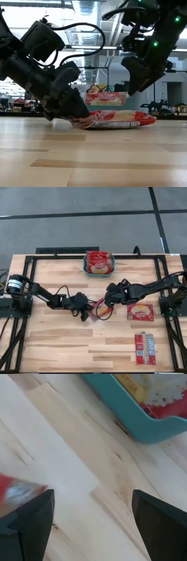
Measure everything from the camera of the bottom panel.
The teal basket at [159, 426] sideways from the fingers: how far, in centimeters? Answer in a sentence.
Relative to the jaws, the side-to-side position of the teal basket at [159, 426] is 8 centimeters right.

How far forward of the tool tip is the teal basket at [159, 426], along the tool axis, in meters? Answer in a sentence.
Moving straight along its axis, the tool tip reaches the level of the teal basket at [159, 426] after 0.10 meters.

